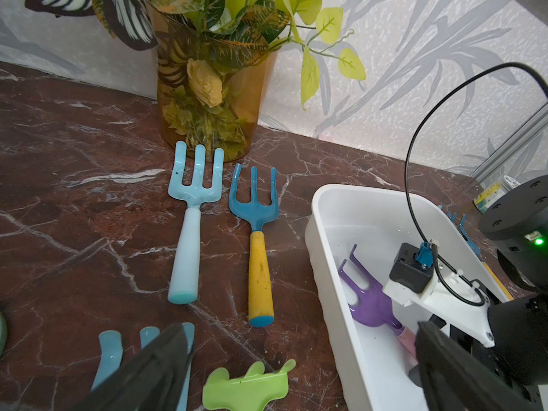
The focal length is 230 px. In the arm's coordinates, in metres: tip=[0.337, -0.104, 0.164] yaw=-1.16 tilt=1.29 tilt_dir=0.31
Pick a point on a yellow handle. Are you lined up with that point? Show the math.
Yellow handle: at (261, 309)
Spot straight below the gripper: (237, 397)
Error right in the image: about 0.008 m
Error up in the image: about 0.063 m
Image right, in the arm's axes = (cos(yaw), sin(yaw)) = (cos(-1.16), sin(-1.16)) = (0.399, -0.917)
Image up, in the arm's axes = (-sin(yaw), cos(yaw)) = (0.917, 0.399)
Move = error right * image right + error up * image up = 0.008 * (0.399, -0.917) + 0.063 * (0.917, 0.399) = (0.061, 0.018) m
Target = tip + move = (0.337, -0.104) + (0.061, 0.018) = (0.398, -0.086) m
Distance to move = sqrt(0.061^2 + 0.018^2) = 0.064 m
Lined up (within 0.02 m)? 0.064 >= 0.02, so no
